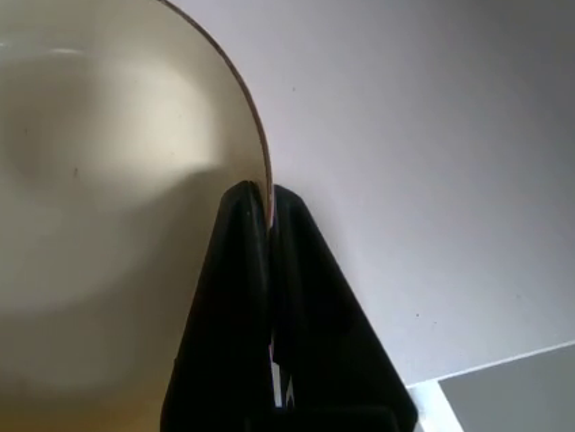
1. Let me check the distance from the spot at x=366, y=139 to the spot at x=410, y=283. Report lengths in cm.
Roughly 5.1 centimetres.
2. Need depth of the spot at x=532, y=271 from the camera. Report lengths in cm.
Roughly 16.2 centimetres.
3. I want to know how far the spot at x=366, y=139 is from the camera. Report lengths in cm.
Roughly 15.6 centimetres.
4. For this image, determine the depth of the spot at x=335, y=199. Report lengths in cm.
Roughly 15.4 centimetres.
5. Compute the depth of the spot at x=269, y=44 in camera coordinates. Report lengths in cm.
Roughly 15.5 centimetres.
